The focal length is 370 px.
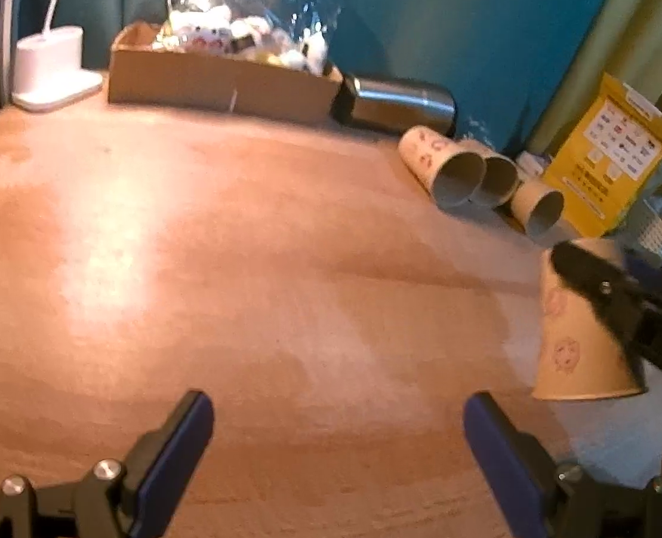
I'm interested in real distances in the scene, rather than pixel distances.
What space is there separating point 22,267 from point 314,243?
20.3 cm

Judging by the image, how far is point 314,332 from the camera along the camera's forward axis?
8.32 inches

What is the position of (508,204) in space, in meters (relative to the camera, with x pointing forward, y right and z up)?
(0.438, 0.232, 0.088)

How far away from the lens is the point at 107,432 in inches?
5.11

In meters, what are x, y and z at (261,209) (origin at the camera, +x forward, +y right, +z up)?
(0.274, -0.053, 0.046)

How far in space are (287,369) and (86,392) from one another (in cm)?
10.5

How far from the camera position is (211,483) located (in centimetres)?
13.3

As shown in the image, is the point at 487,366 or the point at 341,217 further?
the point at 341,217

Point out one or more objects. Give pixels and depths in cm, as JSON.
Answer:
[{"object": "table", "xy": [218, 285], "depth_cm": 21.0}]

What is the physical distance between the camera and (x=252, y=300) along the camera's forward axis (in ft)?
0.693

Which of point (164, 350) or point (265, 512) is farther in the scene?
point (164, 350)

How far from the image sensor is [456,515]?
15.5cm

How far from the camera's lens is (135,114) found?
319mm

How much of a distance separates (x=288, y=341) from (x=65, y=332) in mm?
124

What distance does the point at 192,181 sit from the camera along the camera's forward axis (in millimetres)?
271

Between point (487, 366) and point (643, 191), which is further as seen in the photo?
point (643, 191)

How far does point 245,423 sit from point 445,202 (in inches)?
12.46

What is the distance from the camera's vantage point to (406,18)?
0.438 m
